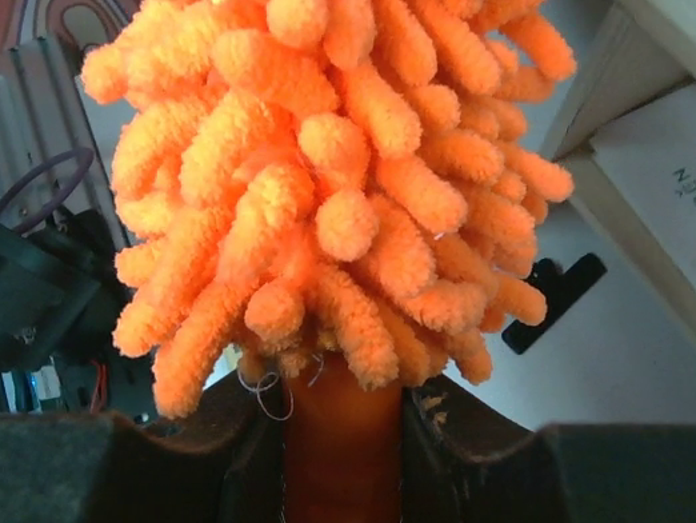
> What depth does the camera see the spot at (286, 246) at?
8.5 centimeters
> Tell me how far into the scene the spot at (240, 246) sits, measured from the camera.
8.0 centimeters
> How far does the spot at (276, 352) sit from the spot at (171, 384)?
2.1 centimeters
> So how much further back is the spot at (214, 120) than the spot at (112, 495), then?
4.0 centimeters
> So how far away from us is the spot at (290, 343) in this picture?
9.1 centimeters
